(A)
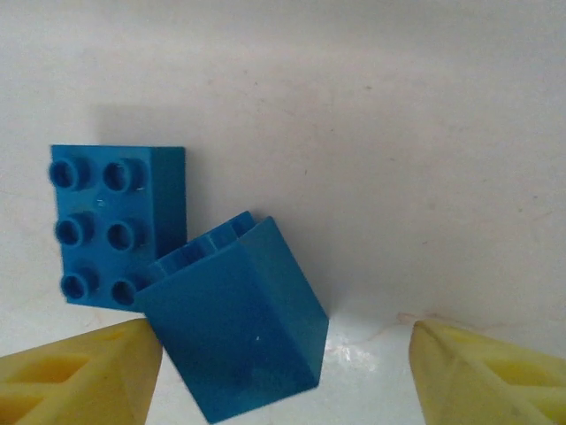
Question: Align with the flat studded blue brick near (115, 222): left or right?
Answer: left

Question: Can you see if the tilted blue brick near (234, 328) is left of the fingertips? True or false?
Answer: true

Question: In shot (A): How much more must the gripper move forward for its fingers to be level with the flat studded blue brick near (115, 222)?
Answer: 0.5 inches

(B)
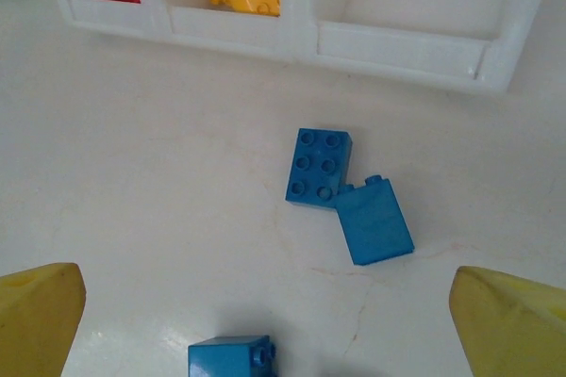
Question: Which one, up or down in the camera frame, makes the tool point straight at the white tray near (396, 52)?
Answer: up

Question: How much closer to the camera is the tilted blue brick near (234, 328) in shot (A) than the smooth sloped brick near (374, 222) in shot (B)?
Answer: 4.4 inches

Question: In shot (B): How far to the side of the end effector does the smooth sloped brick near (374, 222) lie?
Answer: 2.2 inches right

